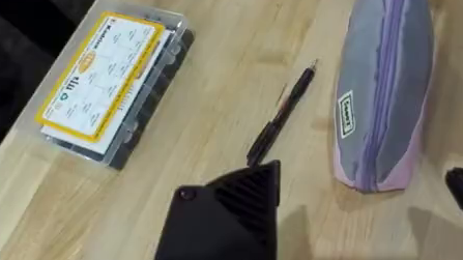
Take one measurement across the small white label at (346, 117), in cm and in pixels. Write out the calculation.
Actual span ≈ 3.6 cm
Endpoints: (345, 94), (348, 135)
Span in the image = √((348 - 345)² + (135 - 94)²) = 41 px
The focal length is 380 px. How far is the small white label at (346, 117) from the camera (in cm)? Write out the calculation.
Depth = focal length · actual span / span in the image = 380 · 3.6 / 41 = 33.4 cm
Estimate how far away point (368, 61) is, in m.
0.315
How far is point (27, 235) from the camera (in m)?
0.413
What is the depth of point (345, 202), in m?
0.364
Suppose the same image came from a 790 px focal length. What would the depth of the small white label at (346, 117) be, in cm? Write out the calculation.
Depth = focal length · actual span / span in the image = 790 · 3.6 / 41 = 69.4 cm
